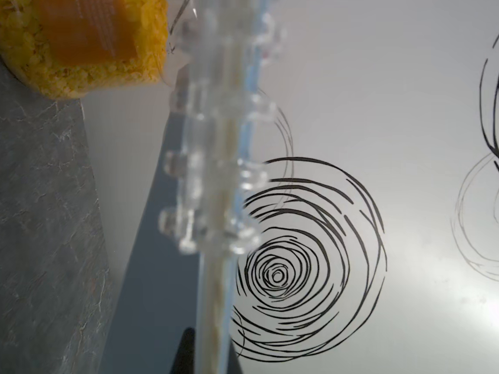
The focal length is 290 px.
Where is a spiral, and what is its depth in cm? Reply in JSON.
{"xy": [309, 281], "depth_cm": 46.2}
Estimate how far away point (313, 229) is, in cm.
44.5
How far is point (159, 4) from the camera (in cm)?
25.2
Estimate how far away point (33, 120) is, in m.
0.25
